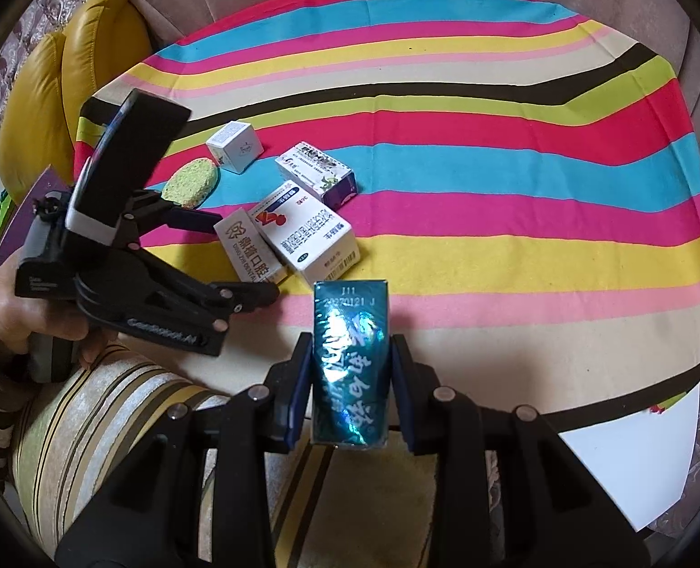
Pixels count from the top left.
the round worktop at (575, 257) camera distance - 161 mm
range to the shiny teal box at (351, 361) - 102 mm
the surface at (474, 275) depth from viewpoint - 173 mm
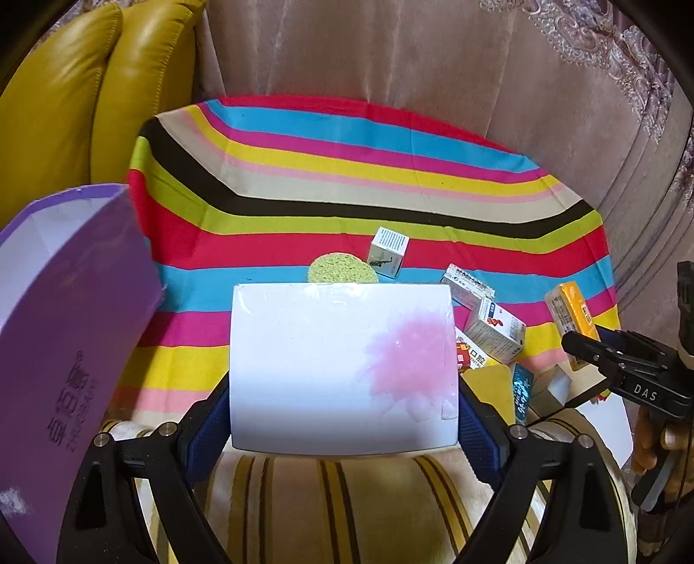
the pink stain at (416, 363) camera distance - 92 mm
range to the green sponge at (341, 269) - 297 mm
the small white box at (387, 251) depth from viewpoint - 298 mm
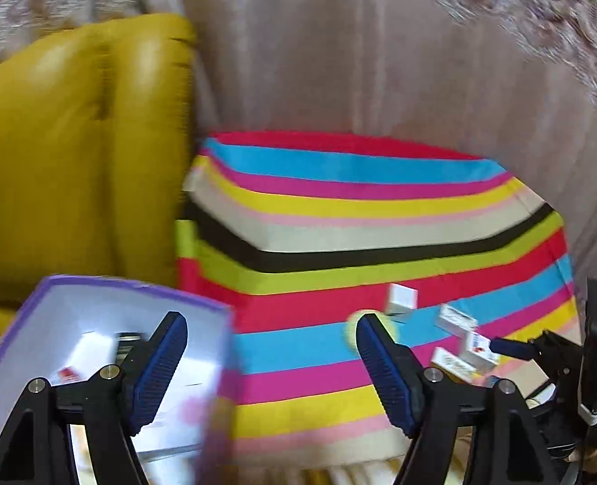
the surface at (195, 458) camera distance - 130 mm
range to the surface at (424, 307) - 436 mm
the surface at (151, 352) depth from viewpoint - 78 mm
